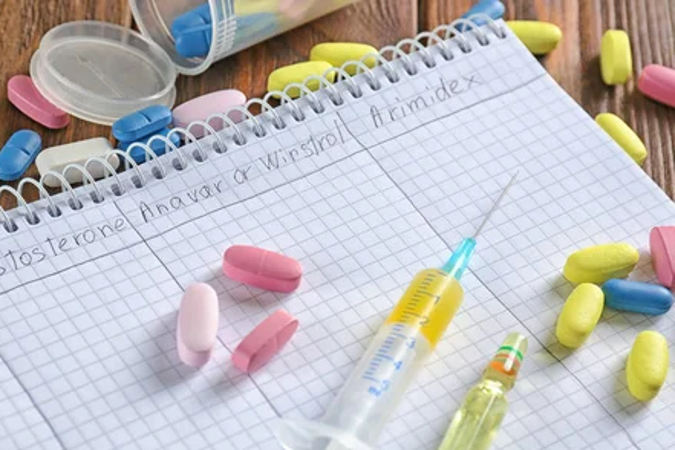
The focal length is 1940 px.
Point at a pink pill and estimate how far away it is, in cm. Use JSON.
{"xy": [198, 325], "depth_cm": 52.3}
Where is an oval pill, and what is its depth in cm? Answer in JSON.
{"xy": [75, 158], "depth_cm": 57.8}
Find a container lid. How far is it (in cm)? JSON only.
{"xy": [101, 71], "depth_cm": 60.8}
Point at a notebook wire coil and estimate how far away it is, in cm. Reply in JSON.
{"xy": [156, 170], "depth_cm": 56.7}
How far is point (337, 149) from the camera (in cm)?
57.8
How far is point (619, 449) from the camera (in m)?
0.52
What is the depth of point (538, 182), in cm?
57.5
